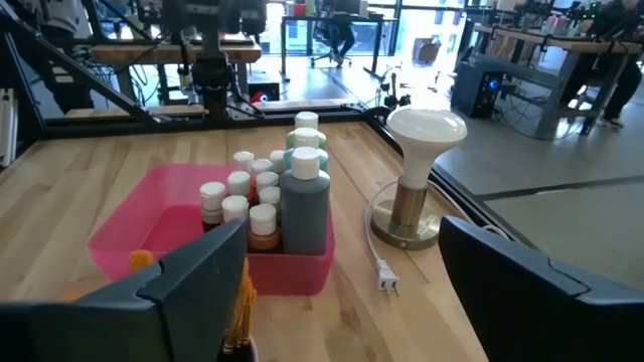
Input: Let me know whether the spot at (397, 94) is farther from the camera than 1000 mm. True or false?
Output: true
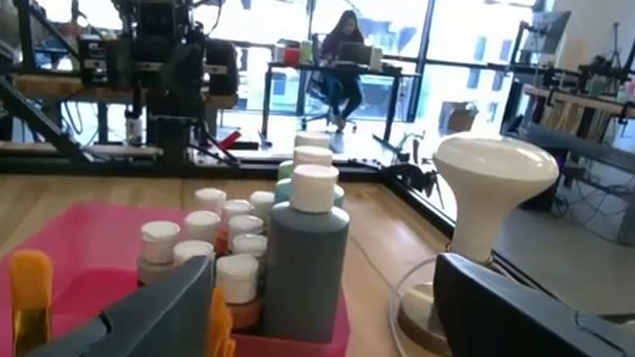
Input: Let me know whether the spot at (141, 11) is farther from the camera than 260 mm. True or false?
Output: true
